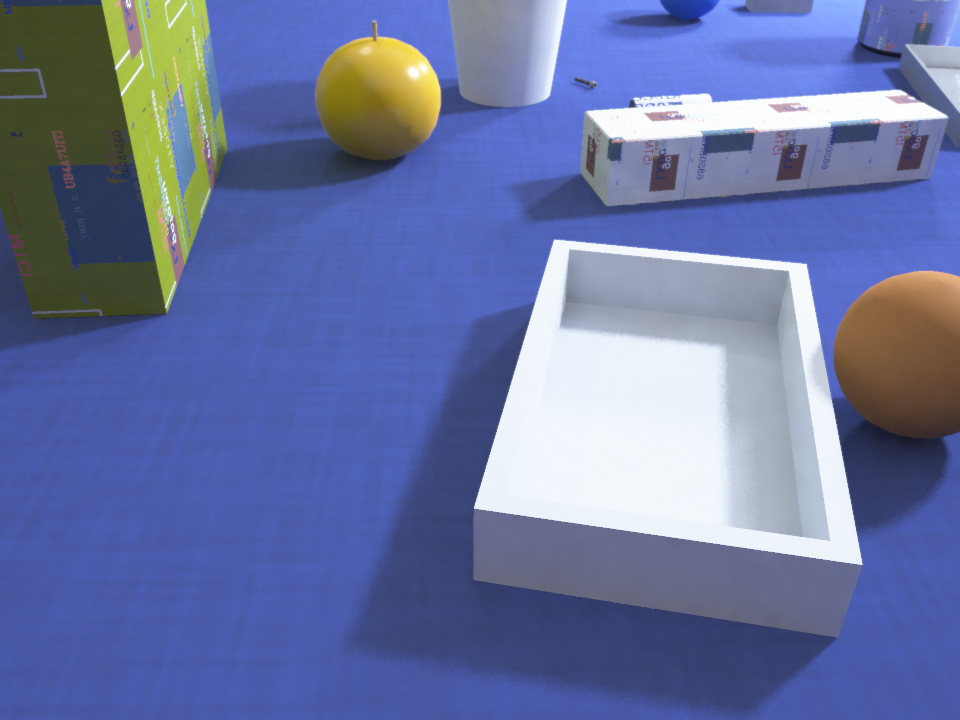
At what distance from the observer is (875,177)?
0.507 metres

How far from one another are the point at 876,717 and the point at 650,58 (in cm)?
56.5

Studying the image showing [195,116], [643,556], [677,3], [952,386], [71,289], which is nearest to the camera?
[643,556]

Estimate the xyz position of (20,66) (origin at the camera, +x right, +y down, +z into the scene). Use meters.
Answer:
(-0.162, -0.103, 0.329)

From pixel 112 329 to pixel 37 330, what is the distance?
3.0 centimetres

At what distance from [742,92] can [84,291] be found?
17.83 inches

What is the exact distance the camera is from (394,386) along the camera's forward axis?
0.349m

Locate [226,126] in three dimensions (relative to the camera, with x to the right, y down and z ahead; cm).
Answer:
(-15.6, -14.4, 57.5)

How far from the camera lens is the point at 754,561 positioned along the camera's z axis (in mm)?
245

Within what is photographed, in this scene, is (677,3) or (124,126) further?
(677,3)

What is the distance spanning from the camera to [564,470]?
0.306m

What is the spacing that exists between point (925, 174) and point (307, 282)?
343mm

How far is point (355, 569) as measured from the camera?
273mm

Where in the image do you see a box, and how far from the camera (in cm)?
[758,146], 48.1 cm

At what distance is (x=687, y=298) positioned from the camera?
38.4cm

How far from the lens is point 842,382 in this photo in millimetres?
320

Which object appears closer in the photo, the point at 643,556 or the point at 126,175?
the point at 643,556

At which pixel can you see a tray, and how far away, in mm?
(672, 437), 321 mm

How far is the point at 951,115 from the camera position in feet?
1.867
